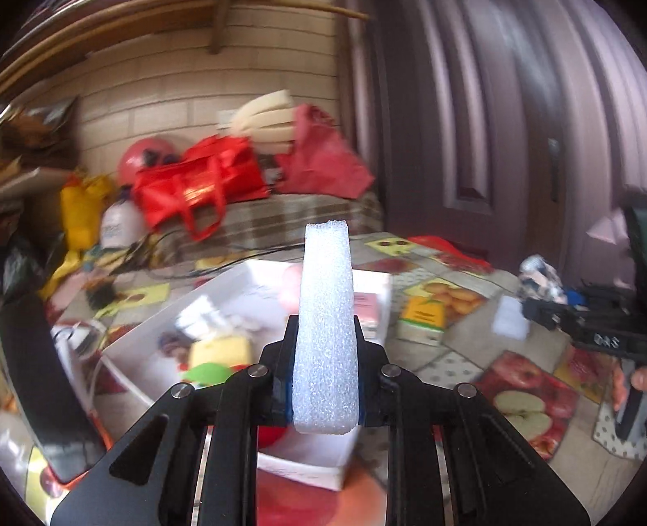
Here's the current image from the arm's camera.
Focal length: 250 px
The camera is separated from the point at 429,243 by 33.7 inches.
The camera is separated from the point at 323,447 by 5.8 inches.
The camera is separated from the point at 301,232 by 30.5 inches.
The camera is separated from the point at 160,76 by 26.6 inches.
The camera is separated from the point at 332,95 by 40.3 inches.
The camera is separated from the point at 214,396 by 2.6 inches.
